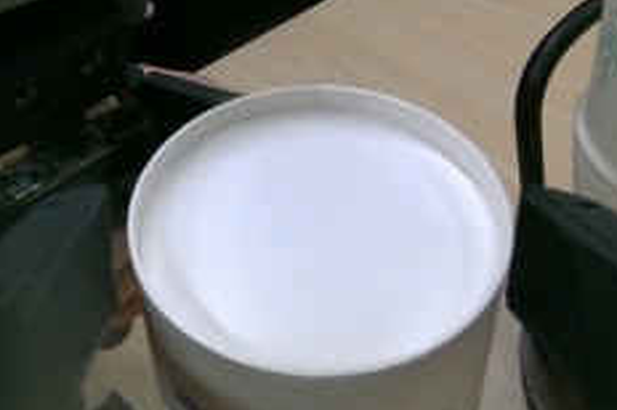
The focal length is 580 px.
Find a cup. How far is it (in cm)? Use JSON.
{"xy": [320, 216], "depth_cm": 8.0}
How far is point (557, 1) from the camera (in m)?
0.381
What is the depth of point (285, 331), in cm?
7.7
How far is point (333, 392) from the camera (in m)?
0.075
